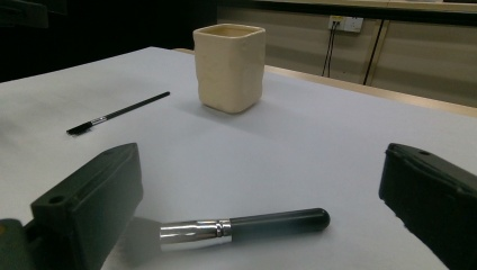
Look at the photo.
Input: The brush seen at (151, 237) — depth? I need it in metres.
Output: ~0.190 metres.
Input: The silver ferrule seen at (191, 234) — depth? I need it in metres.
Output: ~0.176 metres.
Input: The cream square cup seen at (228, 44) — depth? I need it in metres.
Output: ~0.296 metres.
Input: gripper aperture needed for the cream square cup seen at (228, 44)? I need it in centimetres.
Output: ~9.6 centimetres.
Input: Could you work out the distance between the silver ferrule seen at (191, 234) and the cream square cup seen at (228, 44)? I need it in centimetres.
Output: ~21.9 centimetres.
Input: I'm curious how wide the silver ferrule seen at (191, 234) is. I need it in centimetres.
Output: ~1.8 centimetres.
